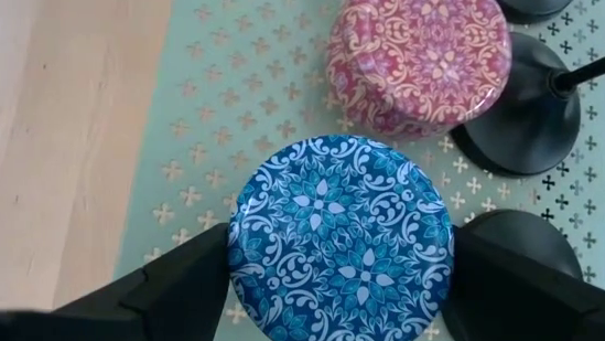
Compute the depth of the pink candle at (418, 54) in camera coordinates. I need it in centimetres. 11.5 centimetres.
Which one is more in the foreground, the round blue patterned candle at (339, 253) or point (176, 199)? The round blue patterned candle at (339, 253).
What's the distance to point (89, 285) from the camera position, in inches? 9.4 inches.
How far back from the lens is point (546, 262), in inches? 5.6 inches.
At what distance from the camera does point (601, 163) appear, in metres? 0.173 metres.
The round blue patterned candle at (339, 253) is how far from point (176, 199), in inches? 2.7 inches.
